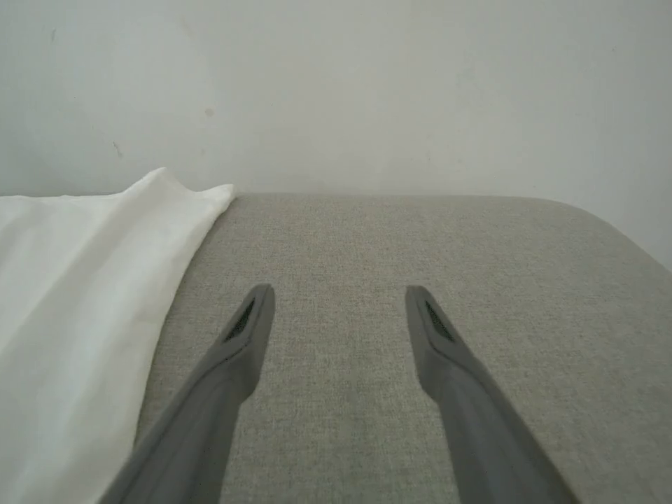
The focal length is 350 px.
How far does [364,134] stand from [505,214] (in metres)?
0.20

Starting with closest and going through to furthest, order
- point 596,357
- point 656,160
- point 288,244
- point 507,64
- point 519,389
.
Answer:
1. point 519,389
2. point 596,357
3. point 288,244
4. point 507,64
5. point 656,160

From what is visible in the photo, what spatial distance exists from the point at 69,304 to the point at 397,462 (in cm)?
18.9

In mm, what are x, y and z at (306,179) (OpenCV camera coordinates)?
(-41, -99, 468)

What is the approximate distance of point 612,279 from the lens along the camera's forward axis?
0.25 metres

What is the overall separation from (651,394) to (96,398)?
270 millimetres

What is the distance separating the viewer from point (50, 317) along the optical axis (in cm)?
18.1

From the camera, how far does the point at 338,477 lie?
13.3 cm

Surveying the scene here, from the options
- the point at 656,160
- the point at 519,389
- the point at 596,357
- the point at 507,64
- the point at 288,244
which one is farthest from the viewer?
the point at 656,160

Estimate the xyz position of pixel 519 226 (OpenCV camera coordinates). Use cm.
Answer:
(16.6, -2.3, 30.9)

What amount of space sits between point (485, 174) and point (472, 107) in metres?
0.10

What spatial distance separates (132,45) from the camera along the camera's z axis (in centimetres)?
36.0

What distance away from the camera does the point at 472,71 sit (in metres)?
0.39

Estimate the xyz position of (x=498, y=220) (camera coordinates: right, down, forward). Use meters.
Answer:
(0.151, -0.030, 0.318)

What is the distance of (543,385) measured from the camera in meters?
0.17

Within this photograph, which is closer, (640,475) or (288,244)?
(640,475)

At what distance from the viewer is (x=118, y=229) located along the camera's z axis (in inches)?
9.66

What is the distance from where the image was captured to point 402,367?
0.17 metres

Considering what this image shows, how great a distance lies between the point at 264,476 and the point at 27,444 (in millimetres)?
96

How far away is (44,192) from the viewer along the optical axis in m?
0.47

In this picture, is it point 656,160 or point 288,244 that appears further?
point 656,160

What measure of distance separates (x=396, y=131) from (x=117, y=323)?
0.37 meters

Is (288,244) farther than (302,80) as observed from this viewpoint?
No
